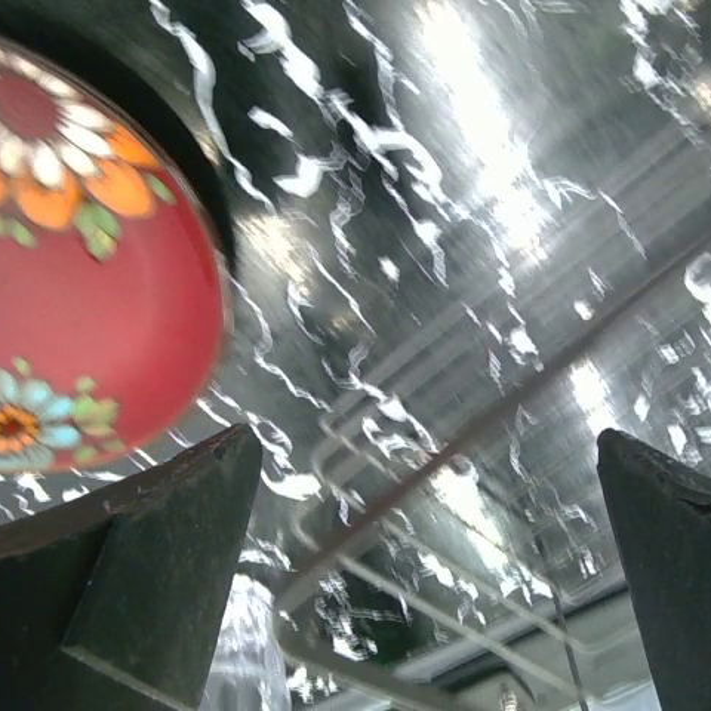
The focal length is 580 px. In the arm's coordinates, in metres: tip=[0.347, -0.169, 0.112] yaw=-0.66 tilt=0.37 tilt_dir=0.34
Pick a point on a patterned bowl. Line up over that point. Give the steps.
Patterned bowl: at (97, 310)
Spot straight below the gripper: (383, 280)
Offset right in the picture ≈ -0.106 m
Offset up in the picture ≈ 0.000 m
Picture right, in the arm's axes = (cos(yaw), sin(yaw)) = (cos(-0.66), sin(-0.66)) = (0.790, -0.613)
Picture up, in the arm's axes = (-sin(yaw), cos(yaw)) = (0.613, 0.790)
Move = offset right × picture right + offset up × picture up = -0.106 × (0.790, -0.613) + 0.000 × (0.613, 0.790) = (-0.084, 0.065) m
Goal = tip + move = (0.347, -0.169) + (-0.084, 0.065) = (0.263, -0.104) m
Distance to move = √((-0.084)² + 0.065²) = 0.106 m
Already lined up (within 0.02 m)? 0.106 ≥ 0.02, so no
